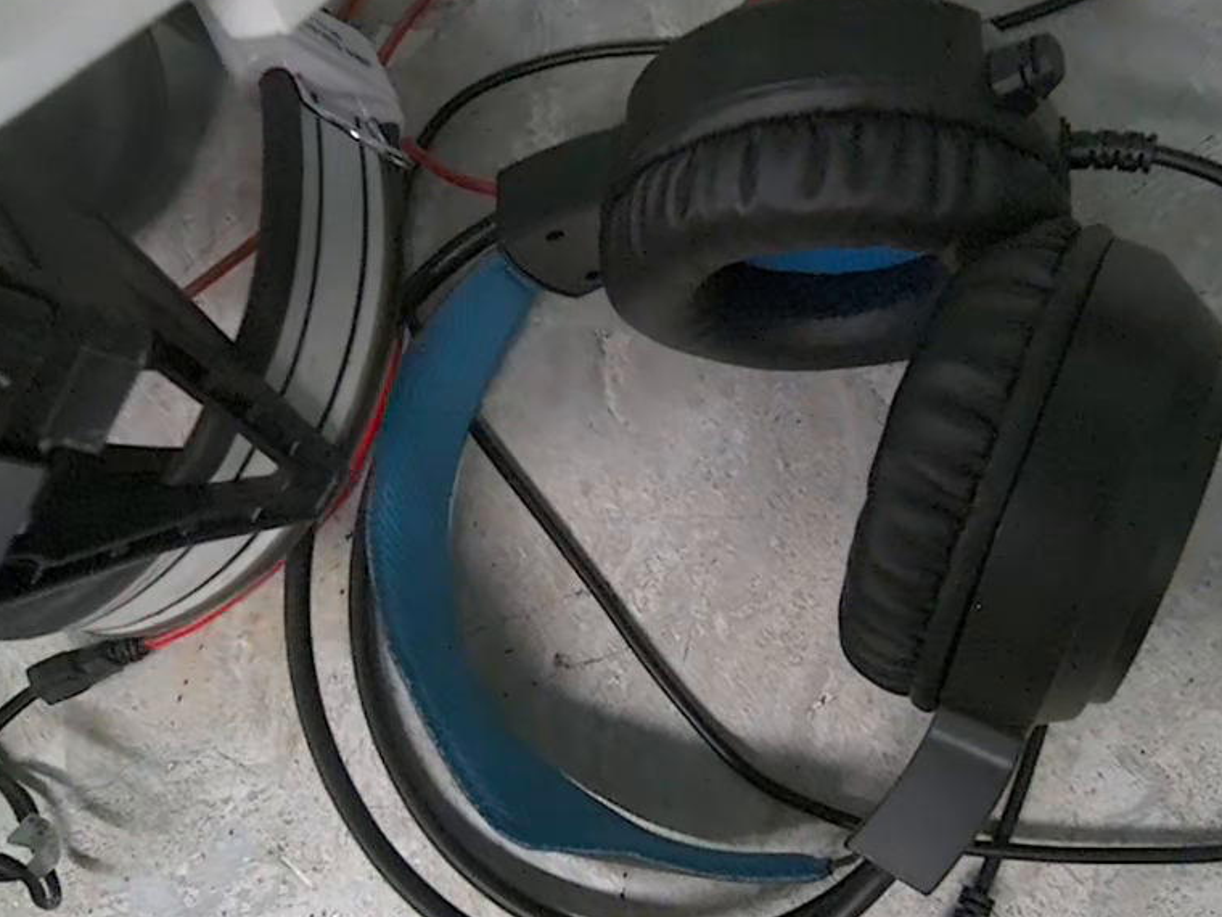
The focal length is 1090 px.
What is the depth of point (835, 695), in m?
0.28
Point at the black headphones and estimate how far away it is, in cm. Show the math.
Location: (820, 203)
Edges: (708, 25), (1103, 697)
Size in pixels = sqrt((1103 - 708)^2 + (697 - 25)^2) = 779 px
Physical size ≈ 14.6 cm
Depth = focal length * physical size / size in pixels = 1090 * 14.6 / 779 = 20.4 cm
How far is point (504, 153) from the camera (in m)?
0.32
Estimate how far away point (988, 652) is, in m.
0.20
